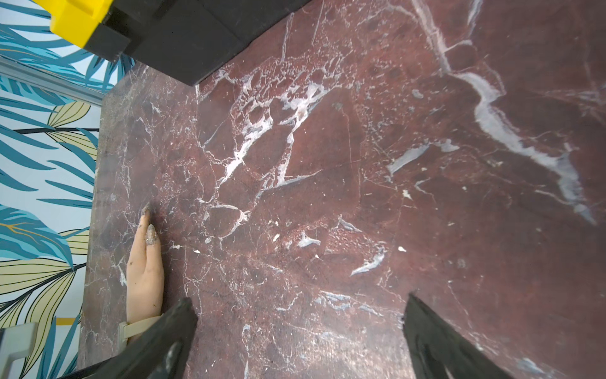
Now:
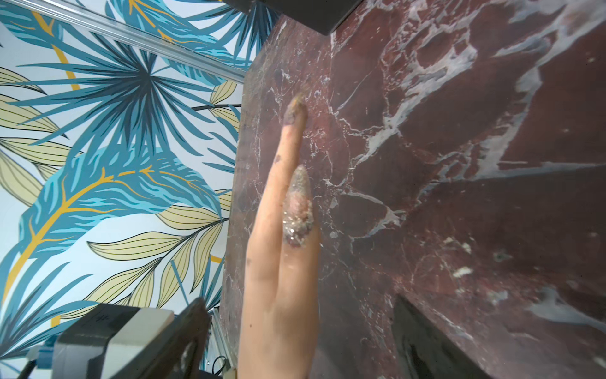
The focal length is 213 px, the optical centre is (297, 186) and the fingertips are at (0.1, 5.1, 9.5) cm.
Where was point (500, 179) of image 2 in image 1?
[285, 185]
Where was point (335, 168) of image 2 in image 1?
[205, 189]
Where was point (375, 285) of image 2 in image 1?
[237, 265]
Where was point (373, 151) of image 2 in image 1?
[230, 174]
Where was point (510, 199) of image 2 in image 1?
[289, 194]
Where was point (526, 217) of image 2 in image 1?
[294, 202]
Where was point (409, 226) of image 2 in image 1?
[252, 219]
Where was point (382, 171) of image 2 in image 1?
[235, 187]
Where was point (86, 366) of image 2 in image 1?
out of view
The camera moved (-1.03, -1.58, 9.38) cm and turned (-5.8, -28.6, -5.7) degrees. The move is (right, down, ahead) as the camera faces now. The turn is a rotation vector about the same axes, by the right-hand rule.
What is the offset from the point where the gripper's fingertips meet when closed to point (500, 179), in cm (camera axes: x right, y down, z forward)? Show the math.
Match in image 1: (285, 185)
Lens distortion: small
Corrected for the turn = (285, 185) rotated by (5.8, 28.6, 5.7) degrees = (400, 166)
Shift in x = 400 - 500 = -100 px
Pixels from centre = 400 - 297 = 103 px
Depth = (focal length · move right - pixels from centre · move ahead) / shift = (213 · (-1.03) - 103 · 9.38) / (-100) = (-219.39 - 966.14) / (-100) = -1185.53 / (-100) = 11.9 cm
Right of the camera = (x - centre x) · depth / focal length = (500 - 297) · 11.9 / 213 = 11.3 cm
Down from the camera = (y - centre y) · depth / focal length = (179 - 186) · 11.9 / 213 = -0.4 cm
Offset = (right, down, depth) - fingertips = (11.3, -0.4, 11.9) - (0.1, 5.1, 9.5) = (11.2, -5.5, 2.4) cm
Is that point where the fingertips would close? no
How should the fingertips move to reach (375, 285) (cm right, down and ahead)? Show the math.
Match in image 1: (237, 265)
Lens distortion: small
Corrected for the turn = (237, 265) rotated by (5.8, 28.6, 5.7) degrees = (340, 239)
Shift in y = 239 - 285 = -46 px
Pixels from centre = 239 - 186 = 53 px
Depth = (focal length · move down - pixels from centre · move ahead) / shift = (213 · (-1.58) - 53 · 9.38) / (-46) = (-336.54 - 497.14) / (-46) = -833.68 / (-46) = 18.1 cm
Right of the camera ≈ 6.6 cm
Down from the camera ≈ 7.9 cm
Offset = (right, down, depth) - fingertips = (6.6, 7.9, 18.1) - (0.1, 5.1, 9.5) = (6.5, 2.8, 8.6) cm
Is that point where the fingertips would close? no
